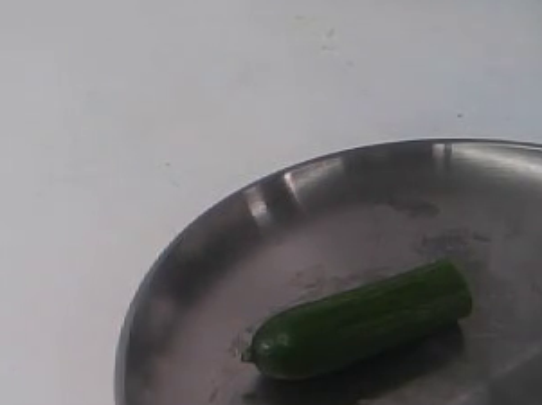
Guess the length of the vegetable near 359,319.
86 mm

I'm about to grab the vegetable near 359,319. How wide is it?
25 mm

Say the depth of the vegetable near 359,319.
306 mm

